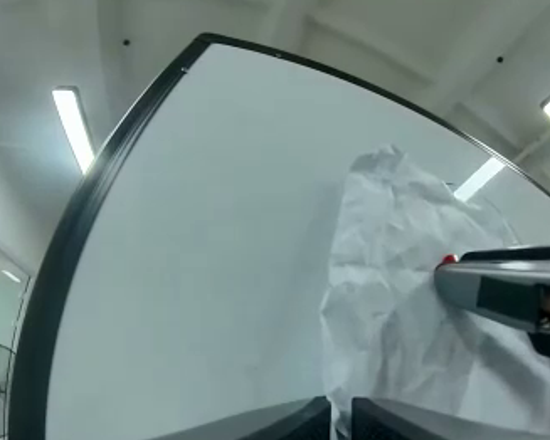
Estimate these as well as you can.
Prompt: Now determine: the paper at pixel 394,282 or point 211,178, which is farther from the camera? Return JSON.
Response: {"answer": "point 211,178"}

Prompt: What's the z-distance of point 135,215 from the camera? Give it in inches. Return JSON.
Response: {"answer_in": 5.6}

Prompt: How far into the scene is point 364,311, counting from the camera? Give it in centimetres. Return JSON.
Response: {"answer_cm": 12.9}

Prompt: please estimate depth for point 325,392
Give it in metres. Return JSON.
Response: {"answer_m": 0.110}

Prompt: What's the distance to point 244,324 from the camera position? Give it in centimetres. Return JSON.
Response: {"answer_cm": 11.7}

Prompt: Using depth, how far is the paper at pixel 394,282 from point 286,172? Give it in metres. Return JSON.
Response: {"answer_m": 0.107}

